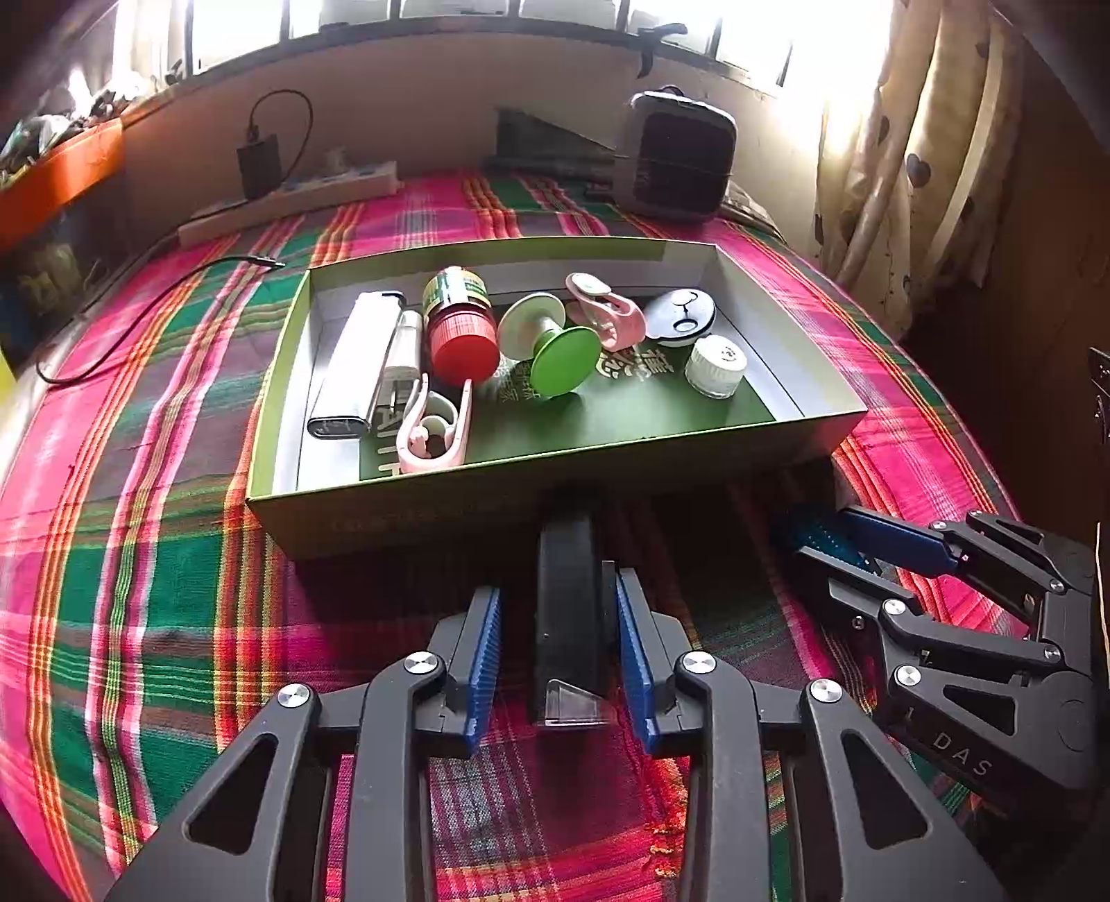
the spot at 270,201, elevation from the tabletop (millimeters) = 19
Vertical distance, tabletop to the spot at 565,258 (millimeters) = 26
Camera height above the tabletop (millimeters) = 126
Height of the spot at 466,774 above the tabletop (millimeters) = 0
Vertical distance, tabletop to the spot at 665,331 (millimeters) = 15
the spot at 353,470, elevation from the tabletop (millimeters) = 0
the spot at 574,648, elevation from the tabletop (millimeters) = 28
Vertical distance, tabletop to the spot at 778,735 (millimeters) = 52
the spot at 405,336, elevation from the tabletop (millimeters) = 22
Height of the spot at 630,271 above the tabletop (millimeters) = 18
